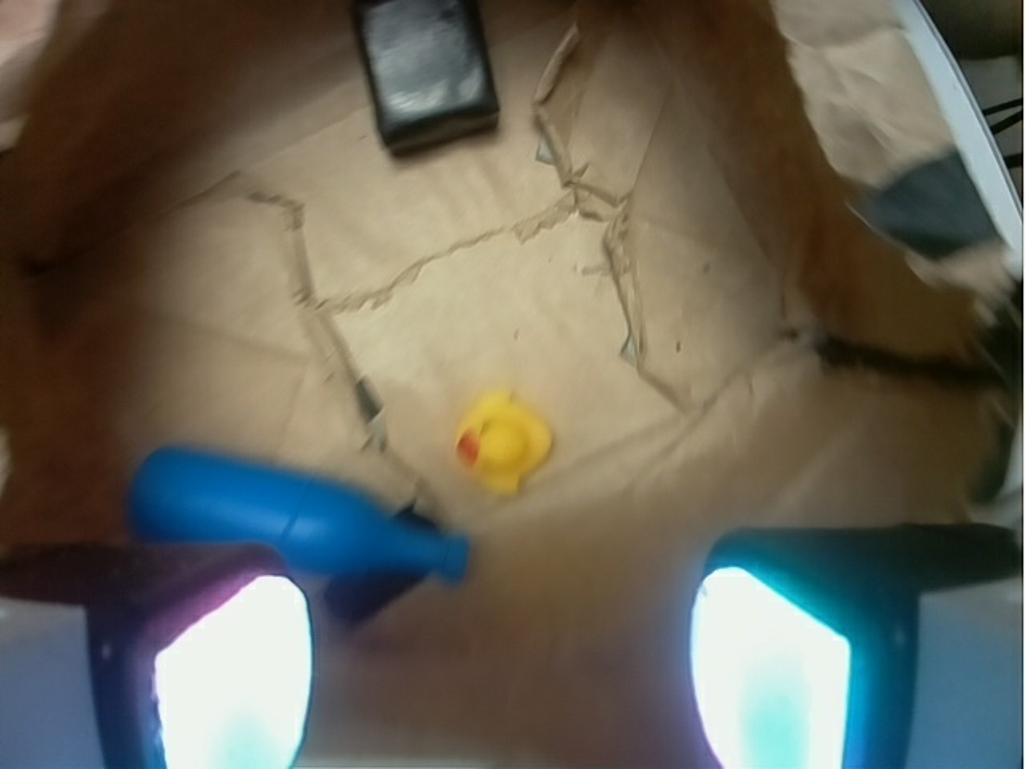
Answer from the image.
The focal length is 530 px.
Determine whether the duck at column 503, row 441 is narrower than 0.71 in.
nope
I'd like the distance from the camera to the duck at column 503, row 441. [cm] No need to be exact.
19
